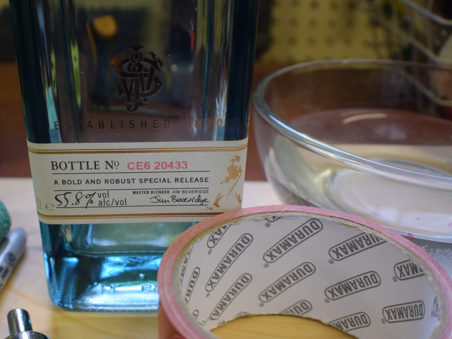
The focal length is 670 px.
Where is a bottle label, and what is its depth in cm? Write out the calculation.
Pixel: (137, 181)
Opposite edges: (33, 183), (243, 178)
Apparent size = sqrt((243 - 33)^2 + (183 - 178)^2) = 210 px
Physical size ≈ 6.6 cm
Depth = focal length * physical size / apparent size = 670 * 6.6 / 210 = 21.1 cm
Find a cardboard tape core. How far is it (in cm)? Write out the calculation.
Pixel: (314, 281)
Opposite edges: (179, 256), (444, 303)
Apparent size = sqrt((444 - 179)^2 + (303 - 256)^2) = 269 px
Physical size ≈ 8.6 cm
Depth = focal length * physical size / apparent size = 670 * 8.6 / 269 = 21.4 cm
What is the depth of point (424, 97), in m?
0.312
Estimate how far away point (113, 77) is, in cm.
19.6
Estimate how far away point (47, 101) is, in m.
0.198
